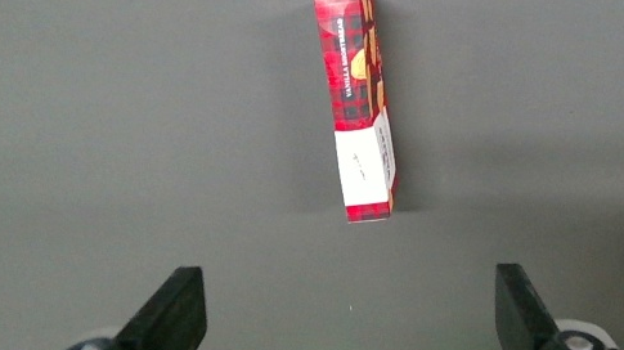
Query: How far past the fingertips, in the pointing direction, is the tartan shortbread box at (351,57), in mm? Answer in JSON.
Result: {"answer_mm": 289}
